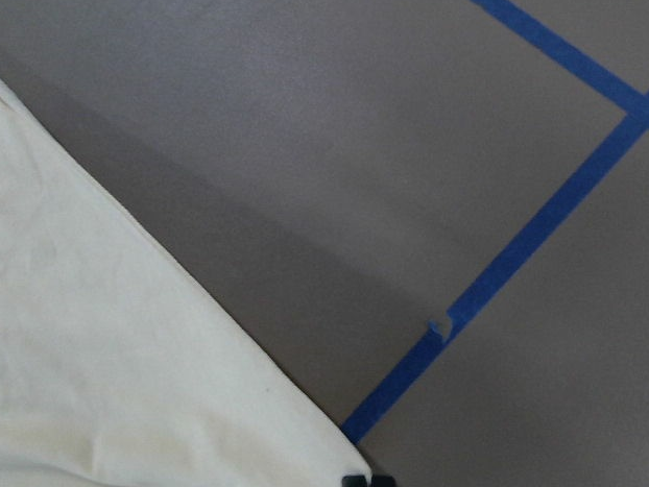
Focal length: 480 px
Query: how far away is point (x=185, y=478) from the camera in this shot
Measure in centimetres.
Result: 20 centimetres
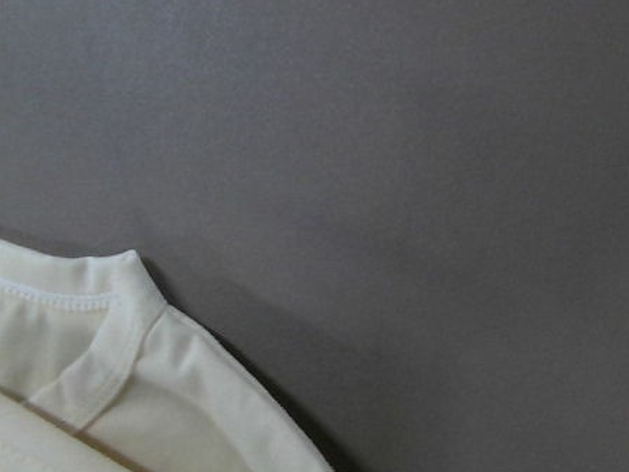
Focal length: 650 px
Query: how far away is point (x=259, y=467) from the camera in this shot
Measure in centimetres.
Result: 18 centimetres
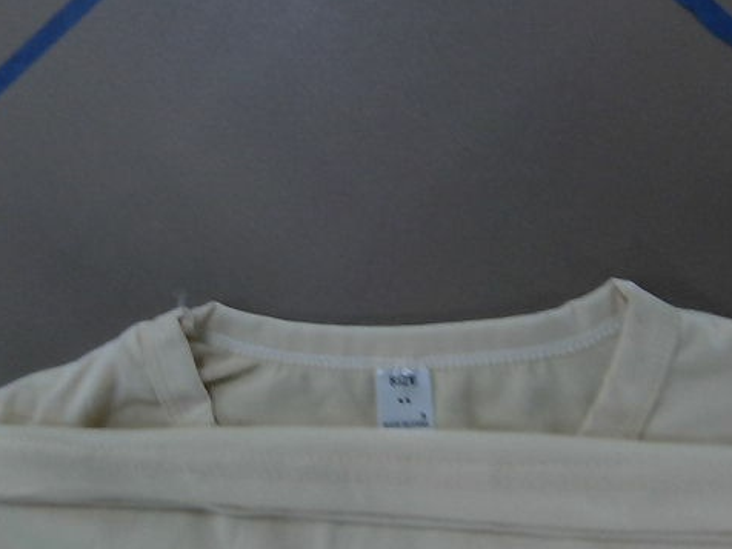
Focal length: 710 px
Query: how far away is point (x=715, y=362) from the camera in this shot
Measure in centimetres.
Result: 25 centimetres
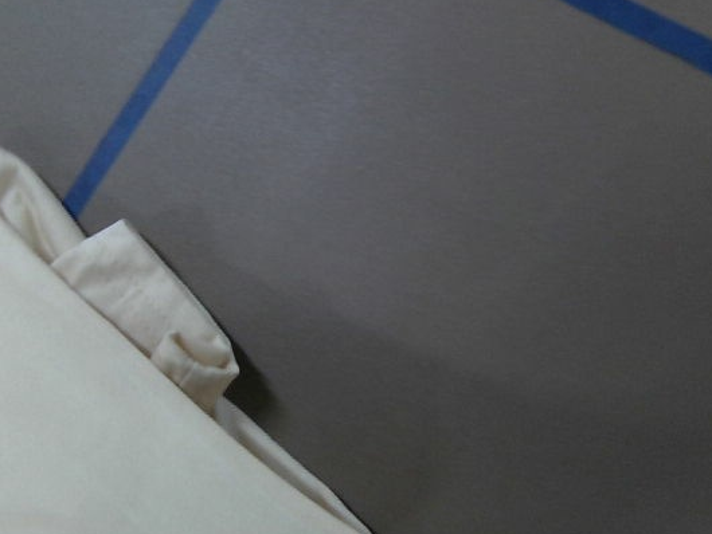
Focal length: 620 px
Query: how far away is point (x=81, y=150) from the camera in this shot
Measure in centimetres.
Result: 24 centimetres
